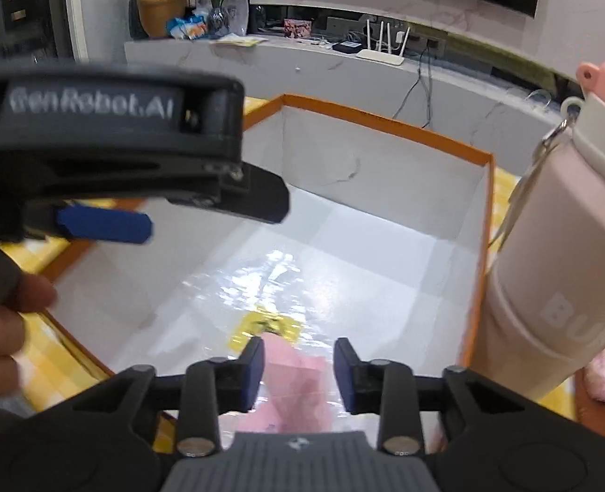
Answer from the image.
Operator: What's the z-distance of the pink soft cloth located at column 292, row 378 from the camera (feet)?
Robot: 0.8 feet
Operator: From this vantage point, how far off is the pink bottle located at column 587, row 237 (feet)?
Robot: 0.3 feet
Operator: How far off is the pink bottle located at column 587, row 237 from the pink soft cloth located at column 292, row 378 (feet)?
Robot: 0.7 feet
